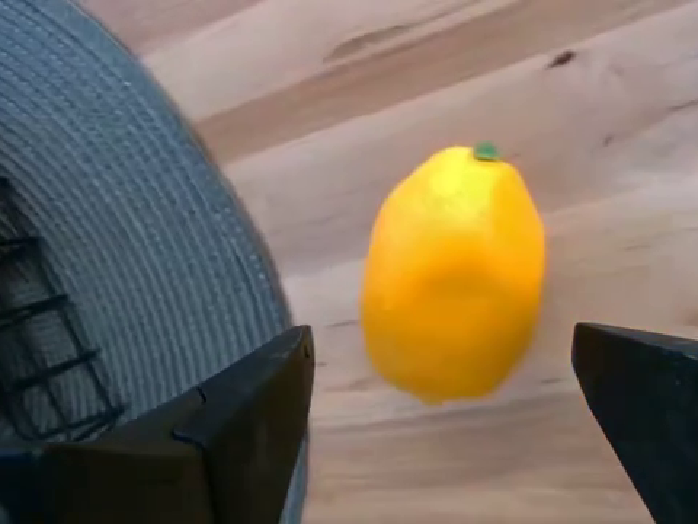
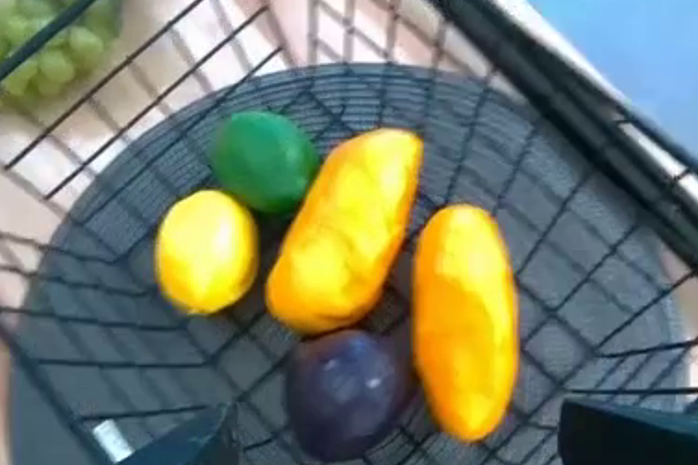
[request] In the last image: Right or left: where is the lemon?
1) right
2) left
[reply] 2)
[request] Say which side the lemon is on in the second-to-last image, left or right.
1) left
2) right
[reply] 2)
